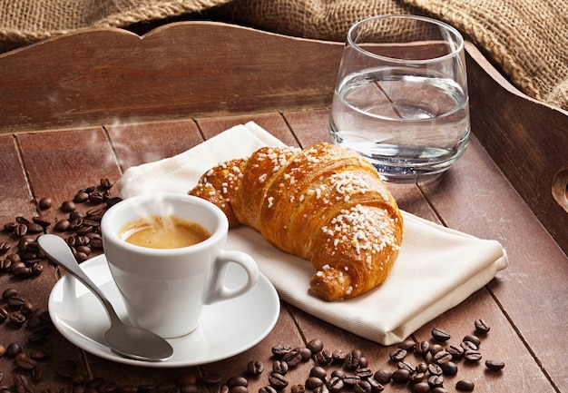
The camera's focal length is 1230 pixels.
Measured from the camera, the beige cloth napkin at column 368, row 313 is 66.7 centimetres away.
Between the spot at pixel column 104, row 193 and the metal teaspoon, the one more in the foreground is the metal teaspoon.
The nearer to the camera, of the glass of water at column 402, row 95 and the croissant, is the croissant.
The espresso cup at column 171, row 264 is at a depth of 60.2 centimetres.
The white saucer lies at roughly 62.6 centimetres from the camera.
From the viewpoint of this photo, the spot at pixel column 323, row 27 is 89.6 centimetres away.
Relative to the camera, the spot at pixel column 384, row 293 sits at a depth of 68.6 centimetres.
